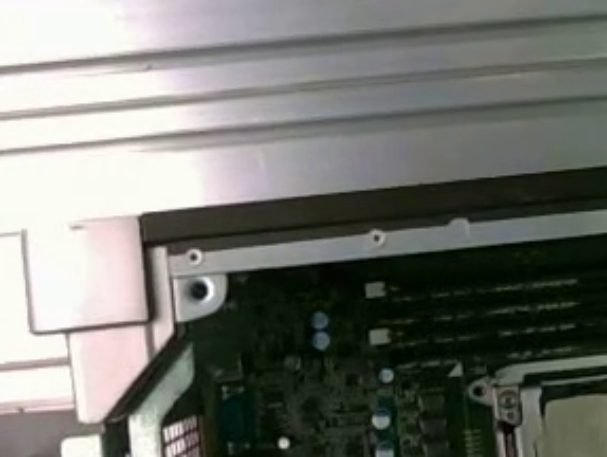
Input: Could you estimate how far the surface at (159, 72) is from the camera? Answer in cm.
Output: 42.5 centimetres.
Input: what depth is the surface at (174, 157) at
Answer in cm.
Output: 41.9 centimetres.
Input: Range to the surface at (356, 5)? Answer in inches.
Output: 16.4 inches.
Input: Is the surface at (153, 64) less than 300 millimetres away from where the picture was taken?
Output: No.
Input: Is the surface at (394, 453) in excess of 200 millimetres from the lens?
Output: Yes.
